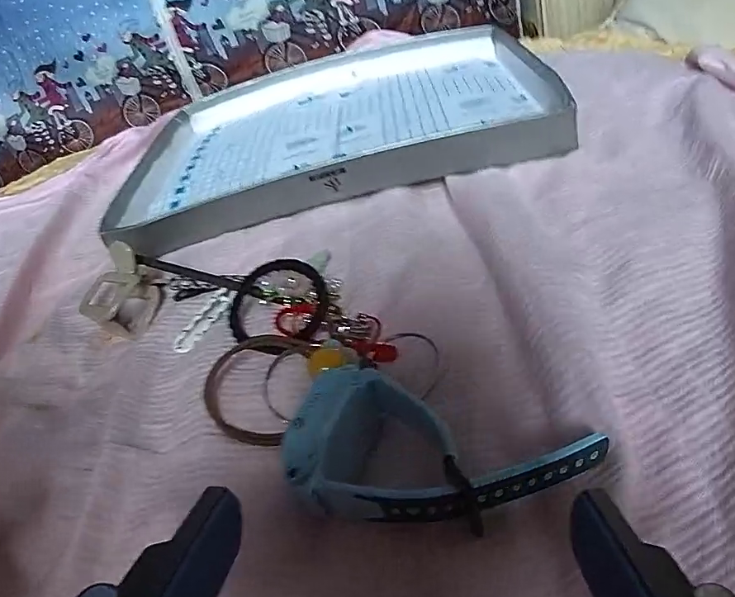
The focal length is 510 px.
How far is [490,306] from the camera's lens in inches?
9.10

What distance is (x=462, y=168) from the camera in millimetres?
315

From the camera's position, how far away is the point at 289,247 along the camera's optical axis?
1.038ft

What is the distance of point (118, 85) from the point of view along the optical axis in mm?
1025

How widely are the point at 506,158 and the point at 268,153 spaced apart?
203mm

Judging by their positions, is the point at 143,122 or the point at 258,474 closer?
the point at 258,474

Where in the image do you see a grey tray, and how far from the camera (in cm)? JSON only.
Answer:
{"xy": [331, 182], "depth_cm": 31.7}

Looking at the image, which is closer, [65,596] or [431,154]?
[65,596]

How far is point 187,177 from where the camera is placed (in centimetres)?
43.2

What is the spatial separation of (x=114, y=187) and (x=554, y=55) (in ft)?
1.547

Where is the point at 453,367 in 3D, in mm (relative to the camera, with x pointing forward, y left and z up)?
(211, -36, -29)

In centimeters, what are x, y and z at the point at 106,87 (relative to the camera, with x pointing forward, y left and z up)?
(102.2, 62.3, 51.8)

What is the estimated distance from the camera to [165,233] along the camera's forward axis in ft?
1.099

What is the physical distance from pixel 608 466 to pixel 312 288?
0.565 feet

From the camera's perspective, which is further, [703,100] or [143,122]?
[143,122]

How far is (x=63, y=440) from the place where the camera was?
0.737 feet

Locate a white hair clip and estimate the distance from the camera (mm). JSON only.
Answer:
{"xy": [196, 326], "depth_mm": 281}

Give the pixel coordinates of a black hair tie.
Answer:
[280,300]

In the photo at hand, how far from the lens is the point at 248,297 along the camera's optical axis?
0.945ft

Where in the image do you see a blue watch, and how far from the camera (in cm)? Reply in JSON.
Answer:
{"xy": [368, 447], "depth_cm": 18.6}

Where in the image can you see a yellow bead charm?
(326, 358)
